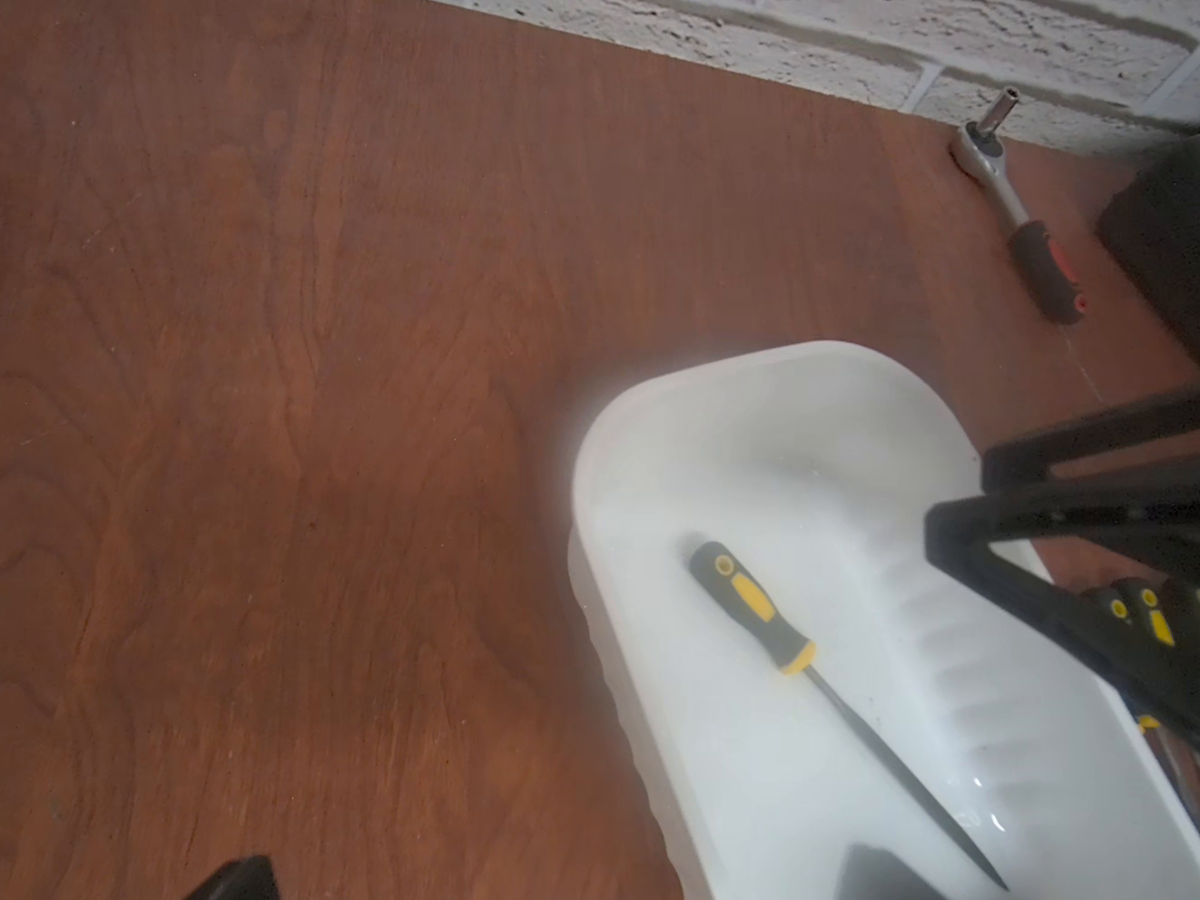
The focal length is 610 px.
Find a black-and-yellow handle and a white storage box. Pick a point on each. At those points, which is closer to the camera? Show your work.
Black-and-yellow handle: at (718, 572), depth ≈ 26.8 cm
White storage box: at (791, 454), depth ≈ 29.8 cm
Depths: 26.8 < 29.8
Closer to the camera: black-and-yellow handle
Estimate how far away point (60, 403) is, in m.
0.247
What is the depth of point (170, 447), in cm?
24.9
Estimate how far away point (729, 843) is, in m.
0.234
